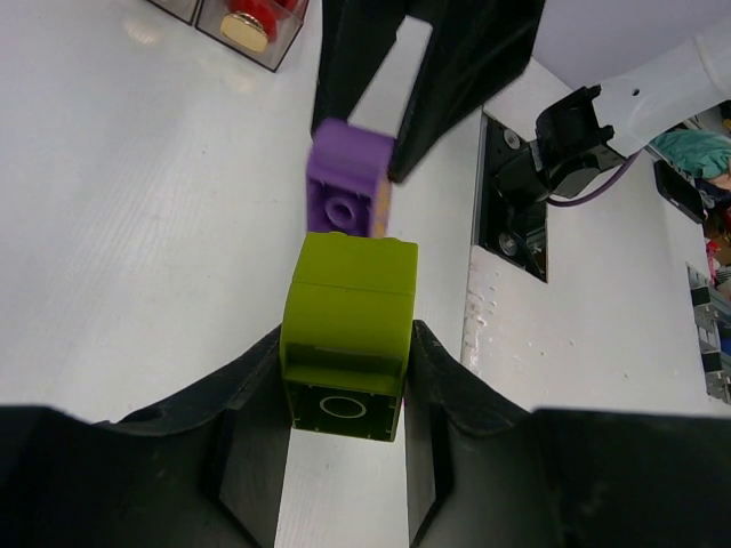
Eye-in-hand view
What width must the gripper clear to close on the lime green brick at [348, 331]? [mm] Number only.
31
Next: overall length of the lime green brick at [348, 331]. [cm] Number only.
5.9
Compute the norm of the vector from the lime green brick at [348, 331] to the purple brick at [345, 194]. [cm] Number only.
8.3
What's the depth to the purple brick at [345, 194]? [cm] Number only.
17.7
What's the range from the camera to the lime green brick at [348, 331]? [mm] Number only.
108
